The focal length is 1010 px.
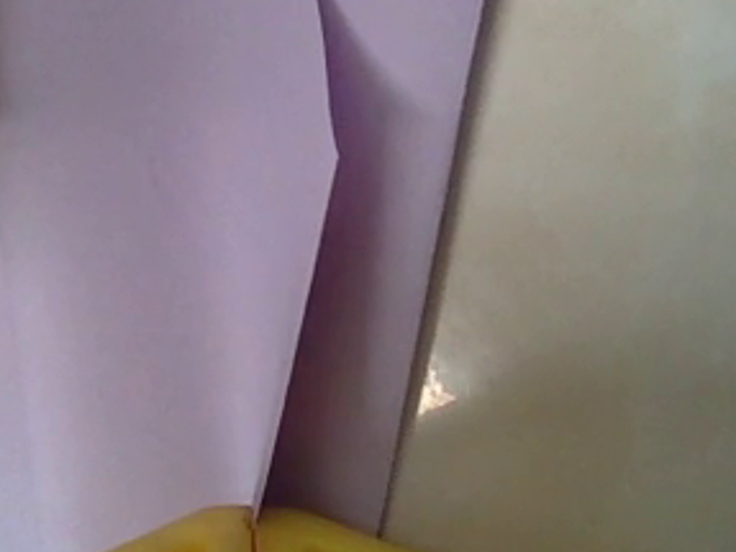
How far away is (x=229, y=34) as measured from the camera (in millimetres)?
90

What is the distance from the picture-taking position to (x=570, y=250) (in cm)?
7.7

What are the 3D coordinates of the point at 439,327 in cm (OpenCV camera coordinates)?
(0.6, 0.4, 8.4)

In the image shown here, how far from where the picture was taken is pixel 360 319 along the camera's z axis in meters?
0.089

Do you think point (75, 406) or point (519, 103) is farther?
point (75, 406)

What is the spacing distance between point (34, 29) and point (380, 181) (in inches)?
1.87

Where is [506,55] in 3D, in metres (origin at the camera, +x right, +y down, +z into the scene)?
(0.010, -0.017, 0.077)

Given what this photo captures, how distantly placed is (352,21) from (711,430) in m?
0.042

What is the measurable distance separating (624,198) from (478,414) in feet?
0.070

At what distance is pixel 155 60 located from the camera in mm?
96

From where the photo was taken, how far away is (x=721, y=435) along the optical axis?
2.85 inches

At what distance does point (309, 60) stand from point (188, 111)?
15mm

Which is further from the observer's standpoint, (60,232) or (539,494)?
(60,232)

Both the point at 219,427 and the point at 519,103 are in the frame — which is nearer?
the point at 519,103

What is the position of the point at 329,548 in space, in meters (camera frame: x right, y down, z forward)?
(-0.003, 0.022, 0.084)

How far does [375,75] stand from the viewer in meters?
0.084

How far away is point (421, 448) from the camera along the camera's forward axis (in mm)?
87

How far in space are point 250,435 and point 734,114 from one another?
5.2cm

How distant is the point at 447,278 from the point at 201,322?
0.089 ft

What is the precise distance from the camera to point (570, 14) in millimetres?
74

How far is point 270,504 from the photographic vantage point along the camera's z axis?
0.098 m
